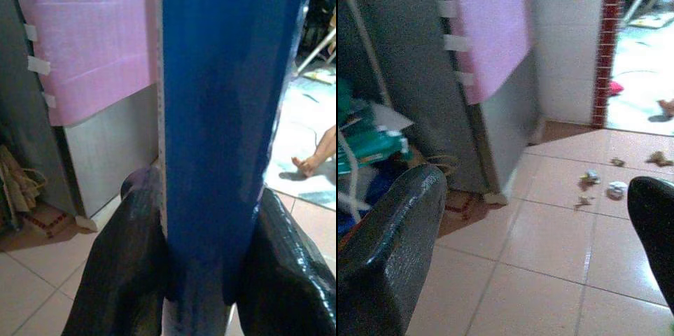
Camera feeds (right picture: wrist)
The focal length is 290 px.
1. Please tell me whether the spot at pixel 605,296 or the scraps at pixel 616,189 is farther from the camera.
the scraps at pixel 616,189
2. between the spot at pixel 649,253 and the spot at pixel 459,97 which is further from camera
the spot at pixel 459,97
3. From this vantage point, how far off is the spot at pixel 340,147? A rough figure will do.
67 centimetres
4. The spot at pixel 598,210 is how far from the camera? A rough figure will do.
101 centimetres
